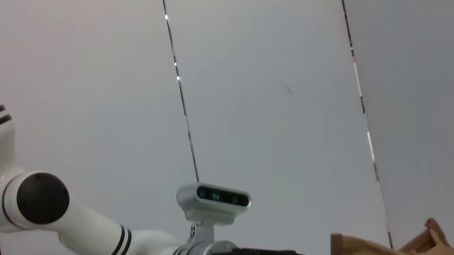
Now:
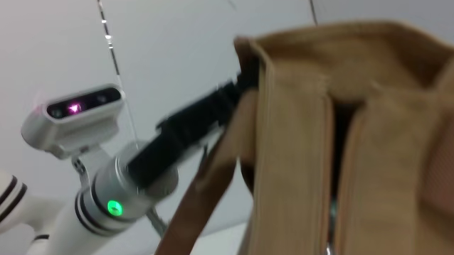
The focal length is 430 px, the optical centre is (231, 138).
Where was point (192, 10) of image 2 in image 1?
[257, 96]
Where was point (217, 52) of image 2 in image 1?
[276, 132]
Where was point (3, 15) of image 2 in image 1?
[107, 100]
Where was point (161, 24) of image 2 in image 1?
[231, 108]
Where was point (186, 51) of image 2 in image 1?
[250, 131]
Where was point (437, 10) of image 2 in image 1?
out of view
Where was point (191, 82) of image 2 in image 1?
[253, 157]
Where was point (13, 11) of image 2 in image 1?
[115, 96]
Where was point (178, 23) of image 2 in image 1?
[245, 108]
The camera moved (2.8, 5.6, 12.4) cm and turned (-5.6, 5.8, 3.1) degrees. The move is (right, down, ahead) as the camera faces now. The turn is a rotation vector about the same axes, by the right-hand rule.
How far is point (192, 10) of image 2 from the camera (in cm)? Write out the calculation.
Same point in image 1: (257, 96)
Lens distortion: small
Without the rotation = (257, 96) rotated by (5.6, -5.8, -3.1) degrees = (210, 53)
Parallax in y = 53 - 10 = 43 px
Pixels from centre = 53 - 138 = -85 px
Depth = (focal length × move down - pixels from centre × move ahead) / parallax = (430 × 5.6 - (-85) × 12.4) / 43 = (2408 - (-1054)) / 43 = 3462 / 43 = 80.5 cm
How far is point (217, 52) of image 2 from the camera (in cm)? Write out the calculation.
Same point in image 1: (276, 132)
Lens distortion: small
Without the rotation = (276, 132) rotated by (5.6, -5.8, -3.1) degrees = (231, 89)
Parallax in y = 89 - 52 = 37 px
Pixels from centre = 89 - 138 = -49 px
Depth = (focal length × move down - pixels from centre × move ahead) / parallax = (430 × 5.6 - (-49) × 12.4) / 37 = (2408 - (-607.6)) / 37 = 3015.6 / 37 = 81.5 cm
